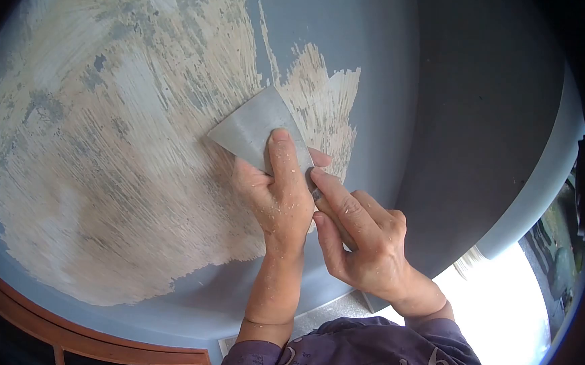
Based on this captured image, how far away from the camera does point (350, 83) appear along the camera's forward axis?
20.4 centimetres

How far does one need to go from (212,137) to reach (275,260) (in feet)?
0.424

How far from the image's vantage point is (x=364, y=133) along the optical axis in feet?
0.864

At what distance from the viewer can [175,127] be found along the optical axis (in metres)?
0.162

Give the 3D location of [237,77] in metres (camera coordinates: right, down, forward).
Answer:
(-0.047, -0.091, 0.158)

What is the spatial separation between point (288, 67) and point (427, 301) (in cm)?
33.5

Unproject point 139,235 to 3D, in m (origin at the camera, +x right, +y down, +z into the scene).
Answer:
(-0.212, 0.073, 0.223)

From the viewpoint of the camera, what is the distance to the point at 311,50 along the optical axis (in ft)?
0.539

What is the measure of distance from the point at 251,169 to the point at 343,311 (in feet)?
4.152

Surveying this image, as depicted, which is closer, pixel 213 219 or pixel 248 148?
pixel 248 148

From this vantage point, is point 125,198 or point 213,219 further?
point 213,219

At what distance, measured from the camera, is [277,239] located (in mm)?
175

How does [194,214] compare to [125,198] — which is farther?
[194,214]

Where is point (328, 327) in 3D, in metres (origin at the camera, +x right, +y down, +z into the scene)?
(0.090, 0.335, 0.389)

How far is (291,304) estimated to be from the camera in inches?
9.97

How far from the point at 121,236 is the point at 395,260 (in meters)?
0.333

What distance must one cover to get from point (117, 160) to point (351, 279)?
25.1 cm

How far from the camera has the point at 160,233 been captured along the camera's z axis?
0.237 metres

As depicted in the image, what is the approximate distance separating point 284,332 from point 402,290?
0.199 meters

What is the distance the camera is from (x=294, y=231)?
0.541 feet

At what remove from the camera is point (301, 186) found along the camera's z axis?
0.154 m
